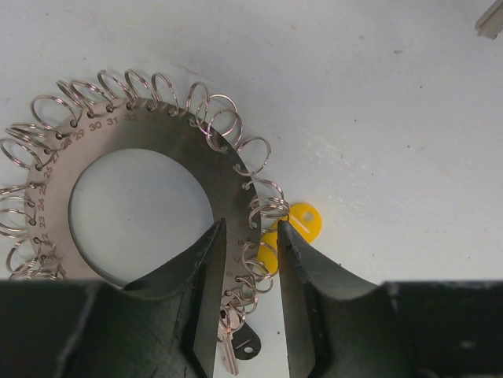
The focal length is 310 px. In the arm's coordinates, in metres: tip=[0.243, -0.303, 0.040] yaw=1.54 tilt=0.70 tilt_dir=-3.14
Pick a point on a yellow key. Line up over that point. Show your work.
Yellow key: pixel (306, 220)
Going straight down, the gripper lands at: (252, 215)
Gap right in the image ≈ 0.031 m
Gap up in the image ≈ -0.005 m
Image right, in the arm's axes = (cos(yaw), sin(yaw)) = (cos(1.54), sin(1.54)) = (0.031, 1.000)
Image up, in the arm's axes = (-sin(yaw), cos(yaw)) = (-1.000, 0.031)
Move = gap right · image right + gap up · image up = 0.031 · (0.031, 1.000) + (-0.005) · (-1.000, 0.031) = (0.006, 0.031) m
Goal = tip + move = (0.243, -0.303) + (0.006, 0.031) = (0.249, -0.272) m
Distance to move = √(0.006² + 0.031²) = 0.032 m
Lined up already (within 0.02 m)? 0.032 ≥ 0.02, so no
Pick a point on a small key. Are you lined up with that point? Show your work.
Small key: pixel (224, 336)
Going straight down, the gripper lands at: (252, 215)
Gap right in the image ≈ -0.018 m
Gap up in the image ≈ -0.082 m
Image right, in the arm's axes = (cos(yaw), sin(yaw)) = (cos(1.54), sin(1.54)) = (0.031, 1.000)
Image up, in the arm's axes = (-sin(yaw), cos(yaw)) = (-1.000, 0.031)
Move = gap right · image right + gap up · image up = -0.018 · (0.031, 1.000) + (-0.082) · (-1.000, 0.031) = (0.081, -0.021) m
Goal = tip + move = (0.243, -0.303) + (0.081, -0.021) = (0.324, -0.324) m
Distance to move = √(0.081² + (-0.021)²) = 0.084 m
Lined up (within 0.02 m)? 0.084 ≥ 0.02, so no
